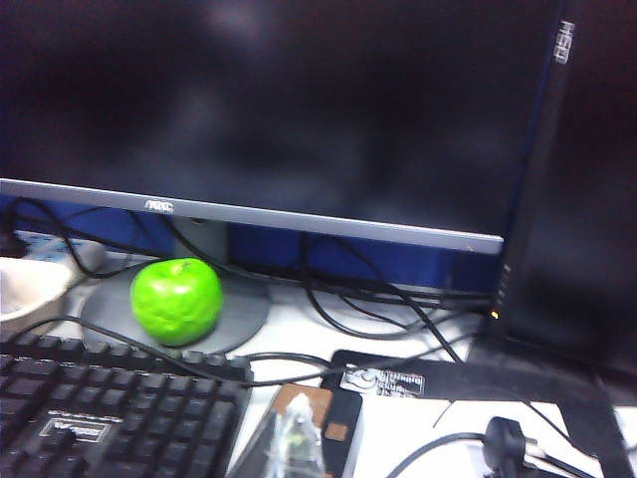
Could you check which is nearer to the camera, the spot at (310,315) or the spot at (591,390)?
The spot at (591,390)

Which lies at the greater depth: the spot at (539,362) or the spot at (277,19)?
The spot at (539,362)

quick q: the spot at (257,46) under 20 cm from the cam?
No

